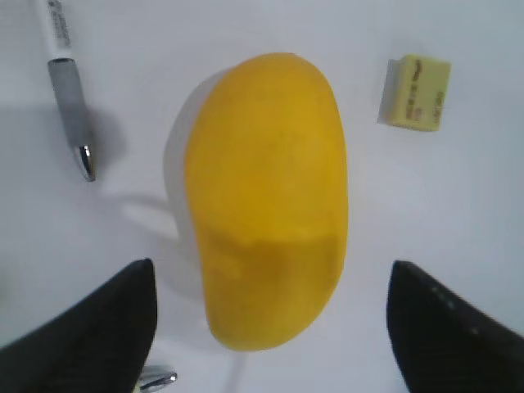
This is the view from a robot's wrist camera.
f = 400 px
how long the yellow eraser at pixel (417,92) is? -> 0.032 m
Compute the real length of the mango at pixel (266,196). -> 0.111 m
Can the hand, opened 0.11 m, get around the mango at pixel (266,196)? -> yes
I'm curious how wide the yellow eraser at pixel (417,92) is. -> 0.021 m
Tell me the distance from the camera to the pen at pixel (67,89). -> 0.178 m
